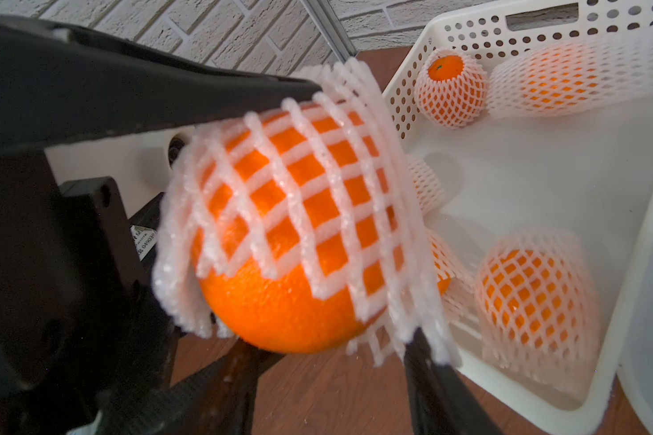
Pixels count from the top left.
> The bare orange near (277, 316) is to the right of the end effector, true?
No
